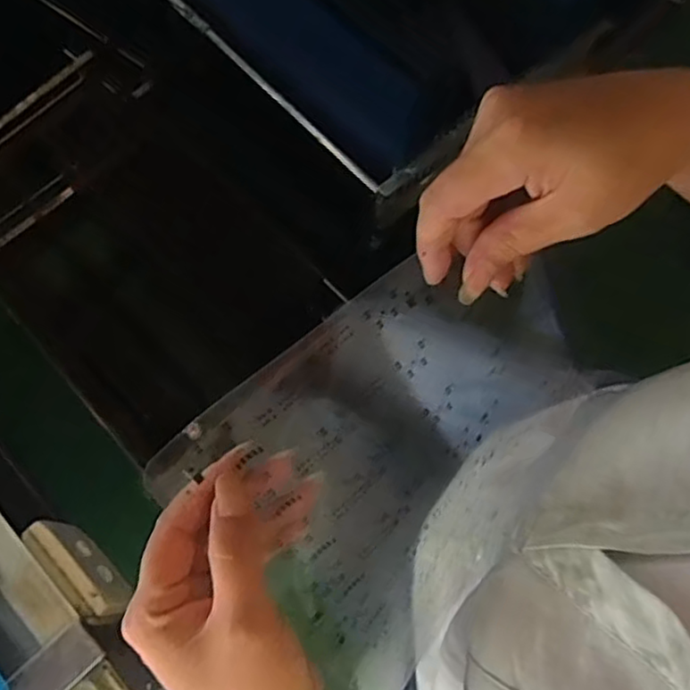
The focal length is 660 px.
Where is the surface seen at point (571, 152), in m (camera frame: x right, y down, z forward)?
(0.091, -0.077, 0.269)

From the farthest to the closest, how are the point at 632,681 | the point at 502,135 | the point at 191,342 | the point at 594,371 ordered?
the point at 191,342 > the point at 594,371 > the point at 502,135 > the point at 632,681

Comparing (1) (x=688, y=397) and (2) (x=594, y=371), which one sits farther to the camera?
(2) (x=594, y=371)

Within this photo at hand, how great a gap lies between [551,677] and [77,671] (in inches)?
12.43

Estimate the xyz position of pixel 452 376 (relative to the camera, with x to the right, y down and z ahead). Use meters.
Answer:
(0.104, 0.031, 0.643)

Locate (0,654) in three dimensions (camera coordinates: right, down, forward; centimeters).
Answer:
(-22.6, 20.3, 41.8)

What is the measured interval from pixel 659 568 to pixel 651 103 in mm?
186

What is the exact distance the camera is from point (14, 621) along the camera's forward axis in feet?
1.402

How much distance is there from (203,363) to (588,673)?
2.999ft

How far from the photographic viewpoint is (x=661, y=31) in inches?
62.24

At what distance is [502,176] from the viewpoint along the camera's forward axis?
0.273 metres

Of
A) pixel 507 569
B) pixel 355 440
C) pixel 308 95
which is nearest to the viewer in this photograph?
pixel 507 569

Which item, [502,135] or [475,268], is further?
[475,268]

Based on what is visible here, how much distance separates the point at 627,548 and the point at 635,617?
2.8cm

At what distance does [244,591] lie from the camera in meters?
0.254

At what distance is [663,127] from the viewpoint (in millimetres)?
277

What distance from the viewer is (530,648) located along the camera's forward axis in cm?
26.8

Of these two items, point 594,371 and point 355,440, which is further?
point 355,440

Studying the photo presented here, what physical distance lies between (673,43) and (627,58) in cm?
14.1

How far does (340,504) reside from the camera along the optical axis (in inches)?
12.05

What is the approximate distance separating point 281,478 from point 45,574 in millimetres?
253

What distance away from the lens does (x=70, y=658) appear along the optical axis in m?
0.419

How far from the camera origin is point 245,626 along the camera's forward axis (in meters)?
0.249
